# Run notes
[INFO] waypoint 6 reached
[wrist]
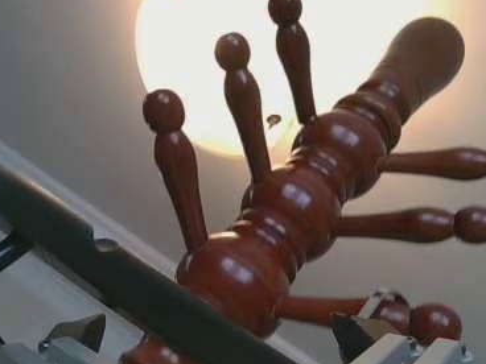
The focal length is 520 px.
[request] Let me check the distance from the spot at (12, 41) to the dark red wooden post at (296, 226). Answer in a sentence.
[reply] It comes to 2704 millimeters.
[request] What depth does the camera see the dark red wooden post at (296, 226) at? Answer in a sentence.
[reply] It's roughly 414 millimeters from the lens.
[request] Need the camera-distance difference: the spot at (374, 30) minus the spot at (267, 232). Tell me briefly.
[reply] by 941 millimeters
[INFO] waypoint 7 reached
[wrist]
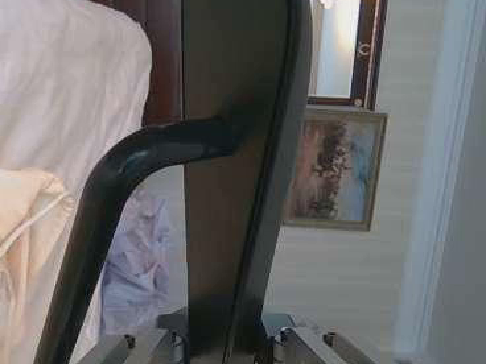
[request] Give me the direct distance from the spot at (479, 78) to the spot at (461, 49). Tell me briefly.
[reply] Just about 222 millimeters.
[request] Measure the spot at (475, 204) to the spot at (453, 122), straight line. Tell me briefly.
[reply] Best guess: 579 millimeters.
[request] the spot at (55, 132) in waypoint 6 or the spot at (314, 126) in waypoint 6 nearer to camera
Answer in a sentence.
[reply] The spot at (314, 126) in waypoint 6 is nearer the lens.
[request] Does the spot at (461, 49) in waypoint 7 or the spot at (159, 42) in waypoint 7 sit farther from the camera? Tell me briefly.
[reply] Looks like the spot at (461, 49) in waypoint 7.
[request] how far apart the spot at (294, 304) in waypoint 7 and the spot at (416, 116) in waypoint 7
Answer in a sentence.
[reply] It's about 1535 millimeters.
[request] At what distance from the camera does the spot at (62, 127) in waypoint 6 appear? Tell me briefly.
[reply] Depth: 2885 millimeters.
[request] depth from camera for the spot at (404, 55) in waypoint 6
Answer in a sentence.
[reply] It's about 599 millimeters away.
